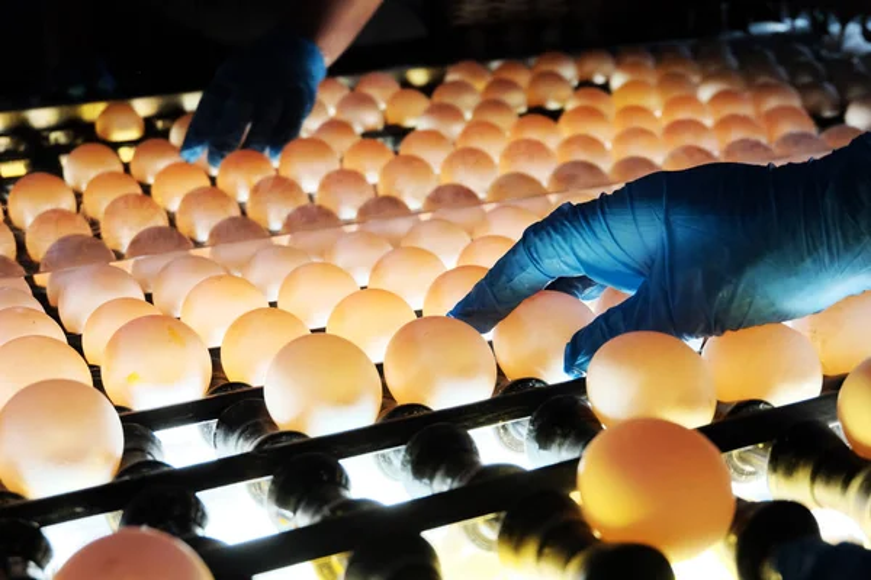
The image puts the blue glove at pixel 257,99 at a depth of 973 mm.
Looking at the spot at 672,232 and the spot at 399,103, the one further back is the spot at 399,103.
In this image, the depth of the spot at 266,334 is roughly 668 mm.
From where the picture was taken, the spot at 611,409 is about 612 mm away.
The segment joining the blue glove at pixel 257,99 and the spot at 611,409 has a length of 451 mm.
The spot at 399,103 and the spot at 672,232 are 402 mm apart.
